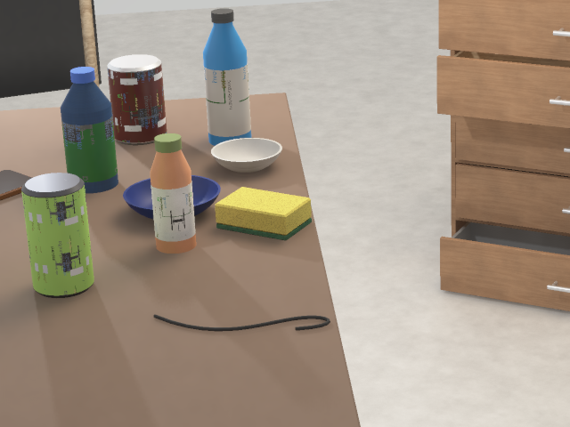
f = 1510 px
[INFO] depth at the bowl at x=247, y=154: 2.0 m
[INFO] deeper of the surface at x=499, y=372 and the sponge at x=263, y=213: the surface at x=499, y=372
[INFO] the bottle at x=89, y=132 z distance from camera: 1.9 m
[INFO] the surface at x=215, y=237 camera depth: 1.8 m
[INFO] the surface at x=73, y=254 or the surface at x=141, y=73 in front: the surface at x=73, y=254
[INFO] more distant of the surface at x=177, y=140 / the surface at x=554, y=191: the surface at x=554, y=191
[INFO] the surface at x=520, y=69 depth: 3.3 m
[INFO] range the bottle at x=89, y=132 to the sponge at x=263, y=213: 0.3 m
